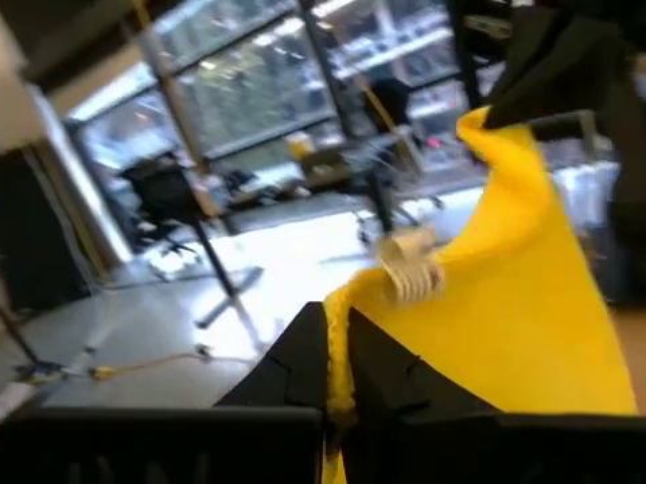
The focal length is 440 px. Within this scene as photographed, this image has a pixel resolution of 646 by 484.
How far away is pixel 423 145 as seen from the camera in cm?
321.6

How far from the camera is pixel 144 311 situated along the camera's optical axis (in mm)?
3644

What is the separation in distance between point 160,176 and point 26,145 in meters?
2.883

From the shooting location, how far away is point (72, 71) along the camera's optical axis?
161.05 inches

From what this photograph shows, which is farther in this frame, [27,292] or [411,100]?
[27,292]

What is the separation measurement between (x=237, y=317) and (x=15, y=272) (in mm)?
2937

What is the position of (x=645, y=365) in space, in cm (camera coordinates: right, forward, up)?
(35.3, 50.4, -13.6)

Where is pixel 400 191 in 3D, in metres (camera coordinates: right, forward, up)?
(0.508, 2.965, 0.336)

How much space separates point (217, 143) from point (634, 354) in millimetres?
3833

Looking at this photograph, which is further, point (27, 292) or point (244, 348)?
point (27, 292)

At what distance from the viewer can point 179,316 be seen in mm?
3278

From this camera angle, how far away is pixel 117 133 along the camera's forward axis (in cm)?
431.7

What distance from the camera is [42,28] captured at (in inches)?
151.11

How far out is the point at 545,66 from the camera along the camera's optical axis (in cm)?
27.2

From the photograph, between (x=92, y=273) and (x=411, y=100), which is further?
(x=92, y=273)

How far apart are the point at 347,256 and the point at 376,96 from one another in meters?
1.129

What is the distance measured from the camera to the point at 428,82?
308.2 centimetres

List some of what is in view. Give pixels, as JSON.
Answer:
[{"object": "white tag", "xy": [412, 269]}]
